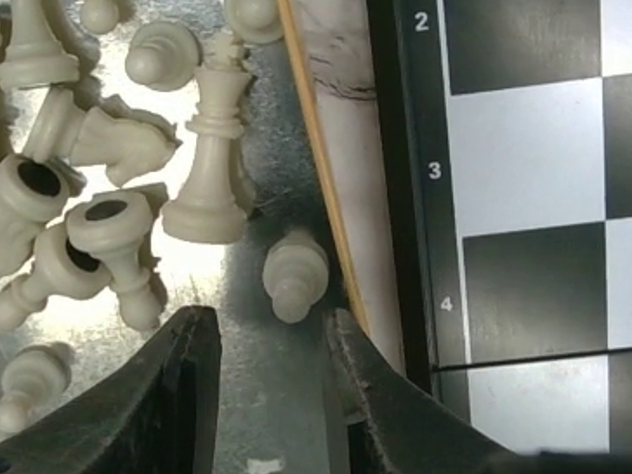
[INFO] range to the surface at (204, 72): 0.161 m
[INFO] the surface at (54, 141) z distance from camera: 0.162 m
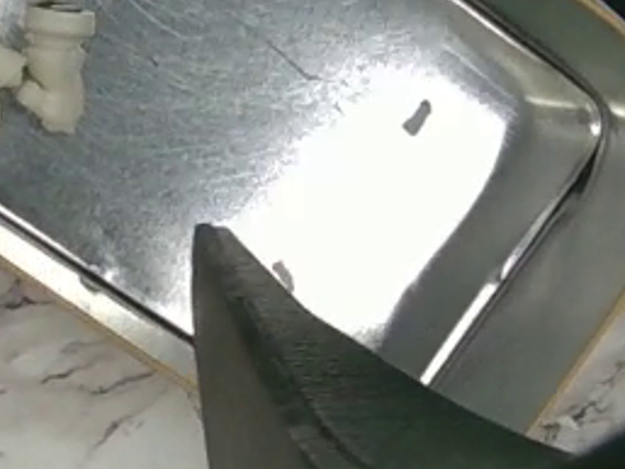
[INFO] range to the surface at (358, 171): 0.284 m
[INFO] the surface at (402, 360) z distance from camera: 0.299 m
